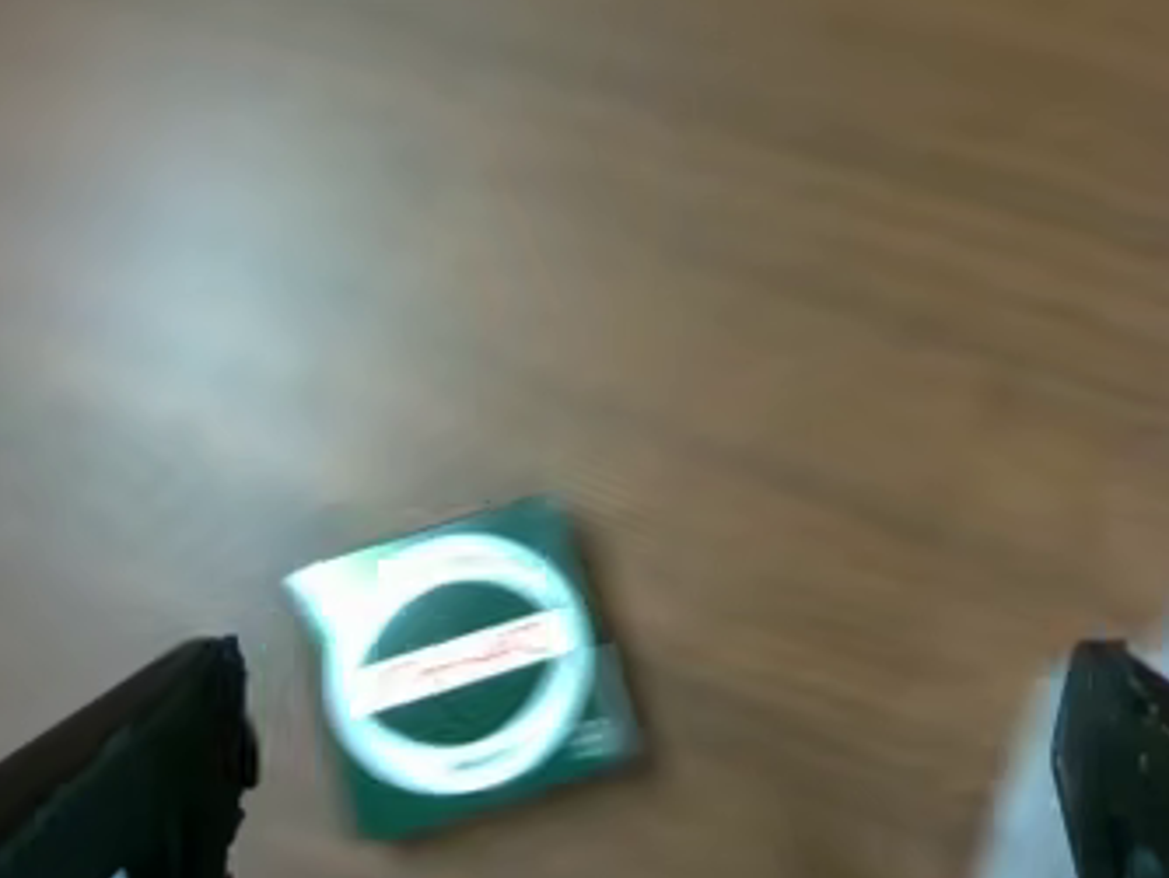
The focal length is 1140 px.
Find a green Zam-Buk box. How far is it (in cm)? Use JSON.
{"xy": [474, 690], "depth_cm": 25.6}
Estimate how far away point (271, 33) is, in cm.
33.7
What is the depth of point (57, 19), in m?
0.336
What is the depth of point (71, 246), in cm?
31.3
